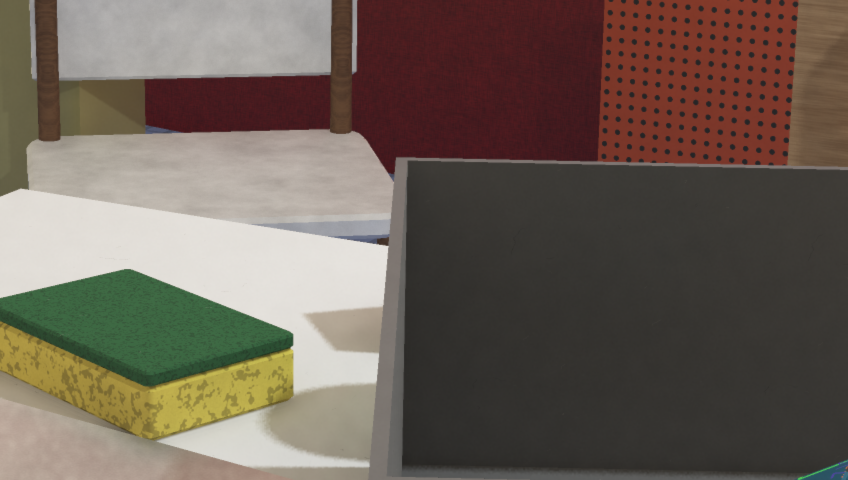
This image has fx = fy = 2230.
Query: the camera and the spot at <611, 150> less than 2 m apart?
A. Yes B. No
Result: B
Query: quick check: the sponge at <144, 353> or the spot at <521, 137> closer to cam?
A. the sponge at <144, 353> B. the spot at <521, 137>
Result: A
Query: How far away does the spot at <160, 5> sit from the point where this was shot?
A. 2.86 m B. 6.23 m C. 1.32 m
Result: A
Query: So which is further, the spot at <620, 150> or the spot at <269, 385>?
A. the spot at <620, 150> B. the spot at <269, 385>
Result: A
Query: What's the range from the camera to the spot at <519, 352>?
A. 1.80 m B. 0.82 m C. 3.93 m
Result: B
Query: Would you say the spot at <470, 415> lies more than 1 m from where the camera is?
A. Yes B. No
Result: B
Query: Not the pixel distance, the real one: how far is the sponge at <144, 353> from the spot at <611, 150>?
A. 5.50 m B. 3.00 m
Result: B
